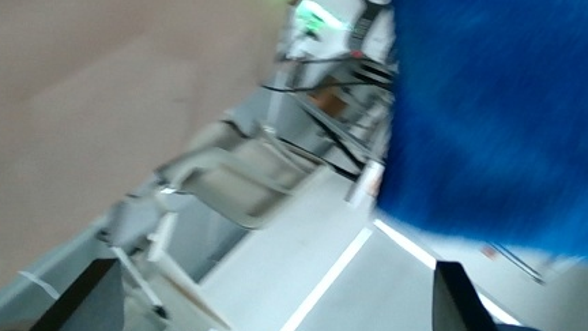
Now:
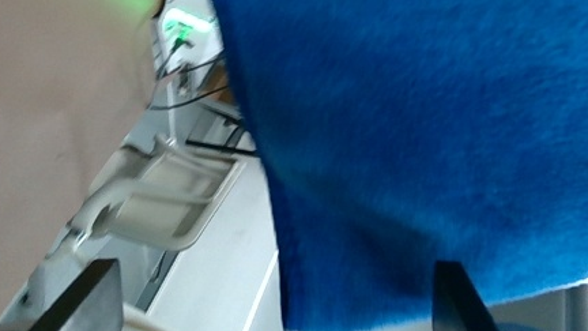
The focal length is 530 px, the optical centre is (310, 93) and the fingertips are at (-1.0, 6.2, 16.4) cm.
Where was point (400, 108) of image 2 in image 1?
[523, 48]
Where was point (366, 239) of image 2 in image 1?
[464, 156]
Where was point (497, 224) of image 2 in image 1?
[583, 170]
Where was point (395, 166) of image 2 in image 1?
[505, 97]
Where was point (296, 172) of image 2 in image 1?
[421, 80]
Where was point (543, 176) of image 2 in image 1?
out of view
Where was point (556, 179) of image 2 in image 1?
out of view
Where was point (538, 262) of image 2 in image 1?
out of view
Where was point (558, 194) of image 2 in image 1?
out of view
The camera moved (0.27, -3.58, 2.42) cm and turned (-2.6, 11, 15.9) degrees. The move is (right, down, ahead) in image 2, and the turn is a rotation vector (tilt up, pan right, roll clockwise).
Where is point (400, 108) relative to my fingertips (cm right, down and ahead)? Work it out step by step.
Same point in image 1: (523, 48)
Lens distortion: small
Without the rotation = (523, 48) rotated by (2.6, -11, -15.9) degrees = (392, -14)
Disparity in y = -14 - 108 = -122 px
Pixels from centre = -14 - 93 = -107 px
Depth = (focal length · move down - pixels from centre · move ahead) / disparity = (530 · (-3.58) - (-107) · 2.42) / (-122) = (-1897.4 - (-258.94)) / (-122) = -1638.46 / (-122) = 13.4 cm
Right of the camera = (x - centre x) · depth / focal length = (400 - 310) · 13.4 / 530 = 2.3 cm
Down from the camera = (y - centre y) · depth / focal length = (108 - 93) · 13.4 / 530 = 0.4 cm
From the fingertips = (right, down, depth) - fingertips = (2.3, 0.4, 13.4) - (-1.0, 6.2, 16.4) = (3.3, -5.8, -3.0) cm
Between the fingers? no
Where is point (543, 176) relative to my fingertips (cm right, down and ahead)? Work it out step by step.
Same point in image 1: out of view, so can't triangulate
Estimated depth ≈ 14.5 cm
Right of the camera = (x - centre x) · depth / focal length = (543 - 310) · 14.5 / 530 = 6.4 cm
Down from the camera = (y - centre y) · depth / focal length = (176 - 93) · 14.5 / 530 = 2.3 cm
From the fingertips = (right, down, depth) - fingertips = (6.4, 2.3, 14.5) - (-1.0, 6.2, 16.4) = (7.4, -3.9, -1.9) cm
Between the fingers? no
